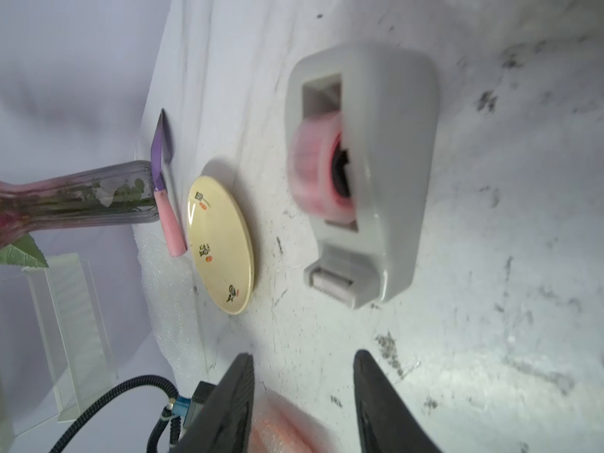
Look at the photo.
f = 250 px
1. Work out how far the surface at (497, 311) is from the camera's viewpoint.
121 millimeters.
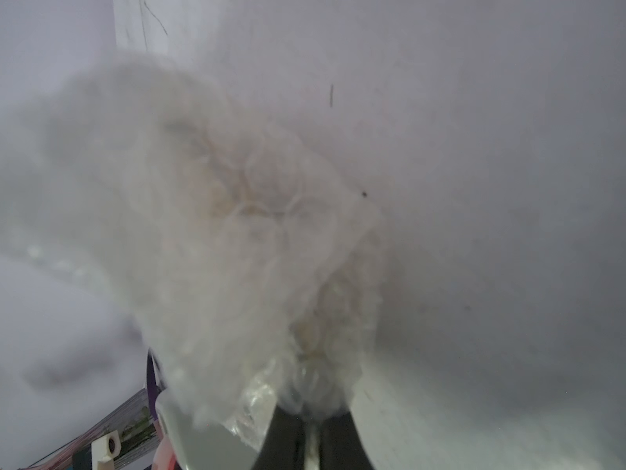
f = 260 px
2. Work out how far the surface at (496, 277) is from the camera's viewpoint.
61 millimeters.
